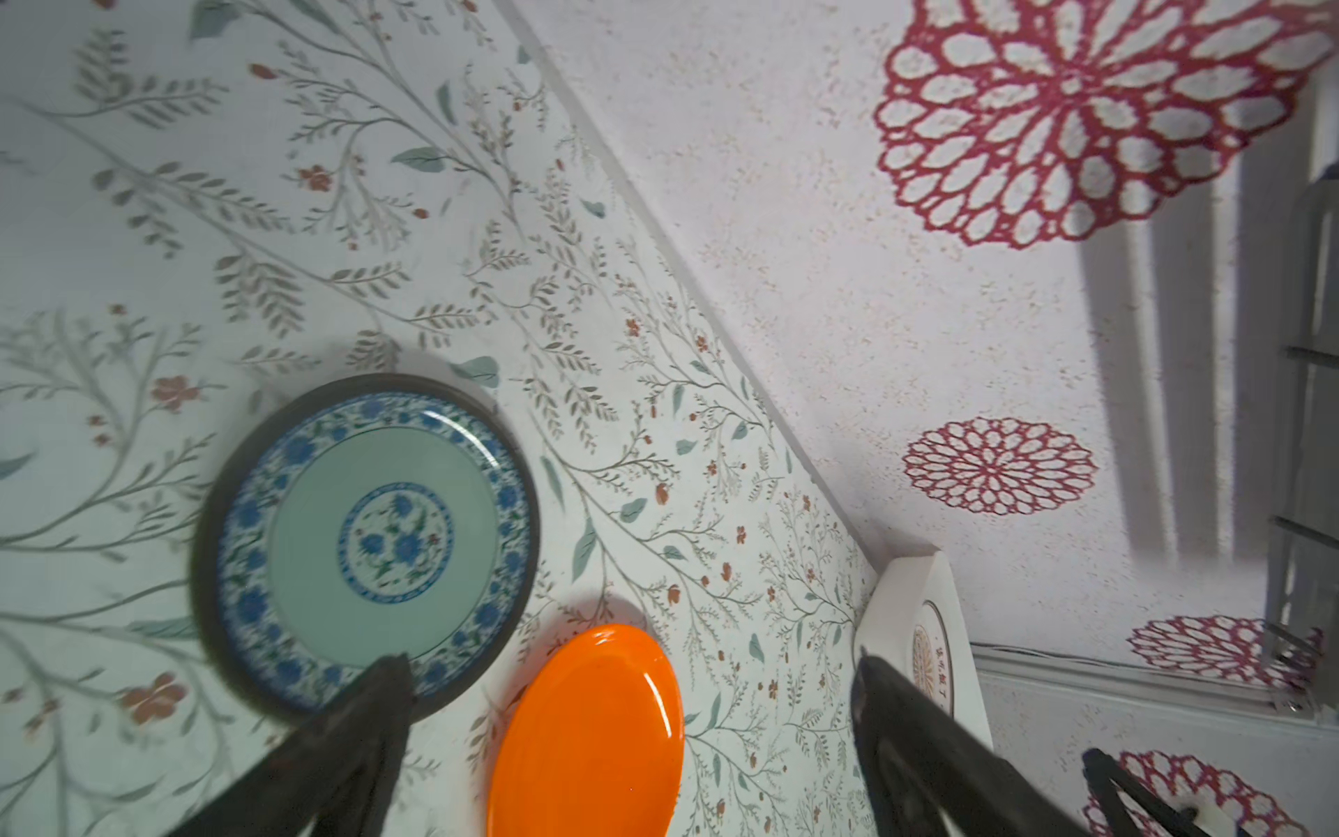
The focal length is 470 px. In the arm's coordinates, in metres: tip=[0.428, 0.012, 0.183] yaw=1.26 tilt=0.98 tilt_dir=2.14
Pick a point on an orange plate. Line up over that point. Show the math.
Orange plate: at (588, 768)
Going straight down, the gripper lands at: (362, 600)
Error right in the picture ≈ 0.140 m
Error up in the picture ≈ -0.107 m
Picture right, in the arm's axes = (cos(yaw), sin(yaw)) = (cos(1.26), sin(1.26)) = (0.306, 0.952)
Picture up, in the arm's axes = (-sin(yaw), cos(yaw)) = (-0.952, 0.306)
Move = error right × picture right + error up × picture up = 0.140 × (0.306, 0.952) + (-0.107) × (-0.952, 0.306) = (0.145, 0.101) m
New position = tip + move = (0.428, 0.012) + (0.145, 0.101) = (0.573, 0.113) m
Length of the move = √(0.145² + 0.101²) = 0.177 m
Lined up before the move (within 0.02 m)? 0.177 ≥ 0.02, so no
